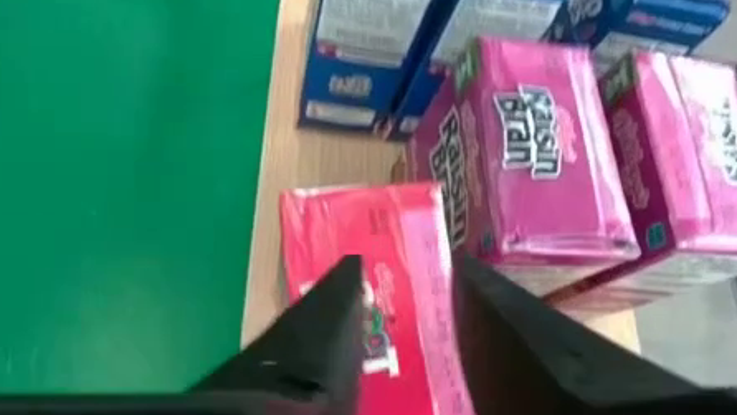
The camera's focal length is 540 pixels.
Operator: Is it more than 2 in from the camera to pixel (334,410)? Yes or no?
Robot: yes
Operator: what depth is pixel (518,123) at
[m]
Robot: 0.155 m
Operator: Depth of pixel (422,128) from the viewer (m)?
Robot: 0.216 m
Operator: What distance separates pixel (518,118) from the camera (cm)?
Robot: 15.6 cm
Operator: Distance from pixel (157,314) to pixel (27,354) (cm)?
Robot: 8.1 cm
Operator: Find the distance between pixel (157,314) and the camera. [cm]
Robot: 37.0 cm
